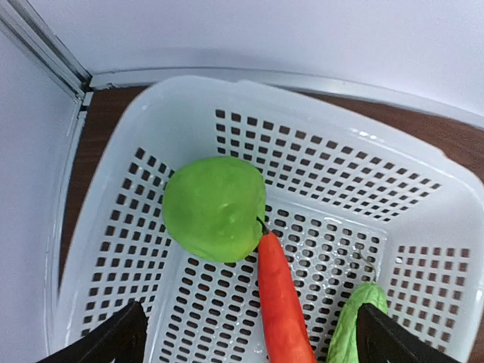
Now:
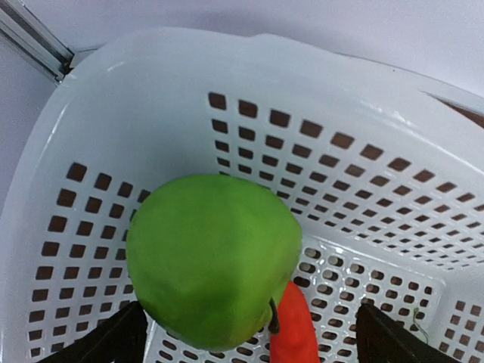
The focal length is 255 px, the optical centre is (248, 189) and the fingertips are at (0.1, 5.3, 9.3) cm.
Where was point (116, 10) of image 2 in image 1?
[133, 44]
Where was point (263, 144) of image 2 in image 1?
[244, 136]
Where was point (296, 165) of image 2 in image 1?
[264, 148]
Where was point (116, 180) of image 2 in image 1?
[158, 161]
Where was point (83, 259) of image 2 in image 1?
[136, 211]
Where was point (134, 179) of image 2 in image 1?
[167, 162]
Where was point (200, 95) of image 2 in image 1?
[210, 110]
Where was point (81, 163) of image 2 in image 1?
[142, 148]
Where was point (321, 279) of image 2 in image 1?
[291, 231]
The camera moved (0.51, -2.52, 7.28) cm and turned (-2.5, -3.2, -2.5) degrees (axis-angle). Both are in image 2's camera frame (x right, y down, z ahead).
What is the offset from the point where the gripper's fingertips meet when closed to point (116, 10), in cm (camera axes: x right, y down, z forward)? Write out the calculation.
Same point in image 1: (133, 44)
Lens distortion: too large to triangulate
Estimated depth ≈ 16.2 cm
Right of the camera ≈ -11.4 cm
Down from the camera ≈ -15.4 cm
Offset = (right, down, depth) − fingertips = (-11.4, -15.4, 16.2) − (0.1, 5.3, 9.3) = (-11.5, -20.7, 6.9) cm
Is that point where the fingertips would close? no
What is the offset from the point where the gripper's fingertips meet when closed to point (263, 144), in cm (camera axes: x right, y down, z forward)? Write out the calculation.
Same point in image 1: (244, 136)
Lens distortion: small
With the camera's turn undone = (244, 136) rotated by (2.5, 3.2, 2.5) degrees = (261, 124)
Shift in y = 124 − 144 = -20 px
Pixels from centre = 124 − 189 = -65 px
Depth = (focal length × move down − pixels from centre × move ahead) ÷ shift = (255 × (-2.52) − (-65) × 7.28) ÷ (-20) = (-642.6 − (-473.2)) ÷ (-20) = -169.4 ÷ (-20) = 8.5 cm
Right of the camera = (x − centre x) × depth ÷ focal length = (263 − 248) × 8.5 ÷ 255 = 0.5 cm
Down from the camera = (y − centre y) × depth ÷ focal length = (144 − 189) × 8.5 ÷ 255 = -1.5 cm
Offset = (right, down, depth) − fingertips = (0.5, -1.5, 8.5) − (0.1, 5.3, 9.3) = (0.4, -6.8, -0.8) cm
Is that point where the fingertips would close? no
